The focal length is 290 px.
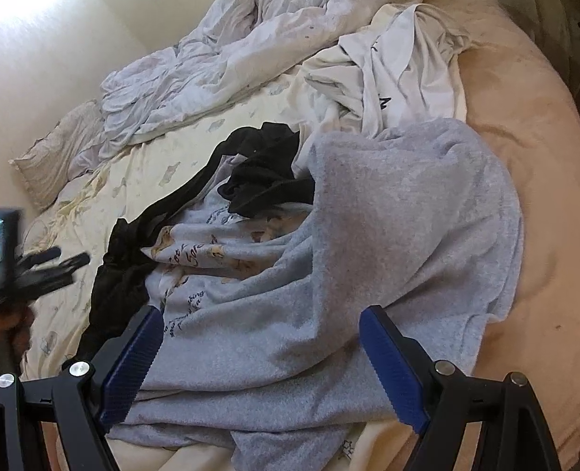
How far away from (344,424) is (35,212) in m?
1.65

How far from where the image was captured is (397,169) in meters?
0.17

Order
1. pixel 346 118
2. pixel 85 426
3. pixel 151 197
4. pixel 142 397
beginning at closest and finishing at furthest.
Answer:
pixel 85 426
pixel 142 397
pixel 346 118
pixel 151 197

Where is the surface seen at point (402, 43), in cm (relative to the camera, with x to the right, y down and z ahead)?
(14.2, -22.7, 27.6)

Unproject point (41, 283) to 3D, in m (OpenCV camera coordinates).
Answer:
(-0.232, 0.048, 0.198)

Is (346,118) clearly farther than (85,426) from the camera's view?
Yes

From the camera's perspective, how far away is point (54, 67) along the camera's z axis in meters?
1.02

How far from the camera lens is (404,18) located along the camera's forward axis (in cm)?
26.8

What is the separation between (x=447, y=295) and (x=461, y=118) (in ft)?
0.62

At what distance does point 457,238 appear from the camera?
161 millimetres

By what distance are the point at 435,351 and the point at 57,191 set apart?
160.5 centimetres

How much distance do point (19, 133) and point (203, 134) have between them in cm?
131.4

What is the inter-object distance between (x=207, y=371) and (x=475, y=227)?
0.21 metres

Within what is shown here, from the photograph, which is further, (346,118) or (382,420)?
(346,118)

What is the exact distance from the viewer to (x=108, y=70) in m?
1.27

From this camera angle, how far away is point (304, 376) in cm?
16.6

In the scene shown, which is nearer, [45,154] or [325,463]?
[325,463]

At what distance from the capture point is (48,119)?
1067 mm

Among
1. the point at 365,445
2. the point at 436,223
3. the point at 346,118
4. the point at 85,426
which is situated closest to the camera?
the point at 85,426

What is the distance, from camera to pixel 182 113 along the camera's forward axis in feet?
2.28

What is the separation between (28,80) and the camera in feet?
3.00

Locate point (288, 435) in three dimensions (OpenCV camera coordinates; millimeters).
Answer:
(2, 120, 146)

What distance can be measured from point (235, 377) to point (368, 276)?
0.353ft
